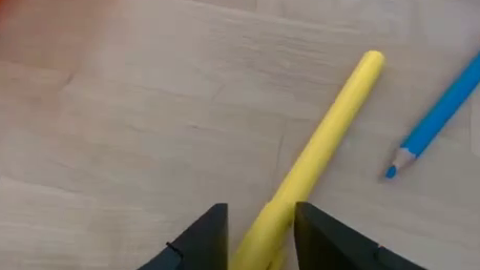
1. can u tell if the blue pencil located at x=463, y=83 is left or right of gripper
Reply in plain English.
I'm going with right.
2. How far left or right should I steer the arm to line up with the yellow pen located at x=331, y=125 in centimetres? Round it. Reply in plain English.
3 centimeters right, more or less.
3. how far forward along the gripper's axis is the blue pencil located at x=463, y=83 relative to the finger tips
(in centimetres) Round it. Reply in plain English.
4 centimeters along the approach axis.
4. Along the tool's pointing axis, how far past the tip is the yellow pen located at x=331, y=125 in centimetres? Round it. Reply in plain English.
The yellow pen located at x=331, y=125 is 3 centimeters ahead.
5. How far is the blue pencil located at x=463, y=83 displaced vertically from the end effector's aim, in the end effector frame in centimetres? Round it. Reply in plain English.
Around 4 centimeters up, I think.
